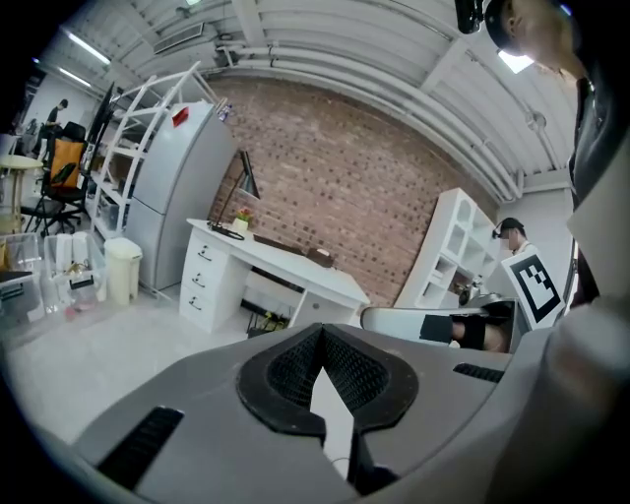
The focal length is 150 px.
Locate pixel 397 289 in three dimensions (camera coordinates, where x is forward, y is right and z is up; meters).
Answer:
(1.396, 0.813, -0.386)

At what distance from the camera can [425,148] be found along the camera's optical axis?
1.211 m

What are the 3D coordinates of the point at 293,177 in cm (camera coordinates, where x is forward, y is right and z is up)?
(125.8, -21.7, 67.9)

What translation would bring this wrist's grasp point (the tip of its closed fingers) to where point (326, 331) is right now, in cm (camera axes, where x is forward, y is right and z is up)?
(-1.3, -0.2, -0.2)

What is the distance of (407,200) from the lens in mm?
1286

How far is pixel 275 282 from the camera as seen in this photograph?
1.228 meters

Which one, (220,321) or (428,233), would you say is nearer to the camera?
(220,321)

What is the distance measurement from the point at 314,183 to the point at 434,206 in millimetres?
1262

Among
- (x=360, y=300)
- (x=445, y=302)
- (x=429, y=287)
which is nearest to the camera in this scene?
(x=360, y=300)

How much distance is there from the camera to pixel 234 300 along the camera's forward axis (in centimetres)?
113.3

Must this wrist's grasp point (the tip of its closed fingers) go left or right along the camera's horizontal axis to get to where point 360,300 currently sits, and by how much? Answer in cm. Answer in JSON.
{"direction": "right", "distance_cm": 22.2}

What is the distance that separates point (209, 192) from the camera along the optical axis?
109.3 centimetres

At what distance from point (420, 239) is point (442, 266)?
34.0 centimetres

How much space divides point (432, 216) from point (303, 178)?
53.36 inches

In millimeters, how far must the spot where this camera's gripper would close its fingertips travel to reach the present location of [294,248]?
1200

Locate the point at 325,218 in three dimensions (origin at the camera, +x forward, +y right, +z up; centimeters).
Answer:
(130.7, 6.8, 30.7)

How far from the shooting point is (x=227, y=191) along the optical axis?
4.132 ft

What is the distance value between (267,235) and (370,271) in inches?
40.39

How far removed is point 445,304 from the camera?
110.9 cm

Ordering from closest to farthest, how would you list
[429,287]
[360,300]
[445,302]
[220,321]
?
[360,300] → [220,321] → [445,302] → [429,287]

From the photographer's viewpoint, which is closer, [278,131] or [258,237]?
[258,237]

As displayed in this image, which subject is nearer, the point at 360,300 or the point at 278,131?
the point at 360,300

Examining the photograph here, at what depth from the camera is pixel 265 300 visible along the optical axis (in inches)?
52.07

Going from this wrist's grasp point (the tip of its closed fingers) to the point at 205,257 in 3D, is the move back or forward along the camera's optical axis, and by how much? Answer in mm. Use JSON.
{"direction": "forward", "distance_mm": 679}

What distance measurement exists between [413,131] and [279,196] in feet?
5.331

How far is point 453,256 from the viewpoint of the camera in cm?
103.3

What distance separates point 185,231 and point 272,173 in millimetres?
920
